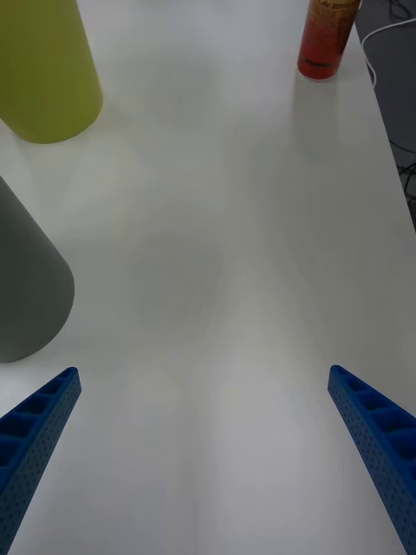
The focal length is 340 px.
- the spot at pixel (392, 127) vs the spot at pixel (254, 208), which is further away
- the spot at pixel (392, 127)
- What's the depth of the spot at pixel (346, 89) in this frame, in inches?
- 20.1 in
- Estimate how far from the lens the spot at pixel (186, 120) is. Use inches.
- 20.2 in
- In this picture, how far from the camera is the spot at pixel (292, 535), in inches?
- 12.4 in
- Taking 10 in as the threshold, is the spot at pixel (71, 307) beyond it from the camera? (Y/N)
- Y
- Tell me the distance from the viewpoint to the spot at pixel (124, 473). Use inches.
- 13.6 in
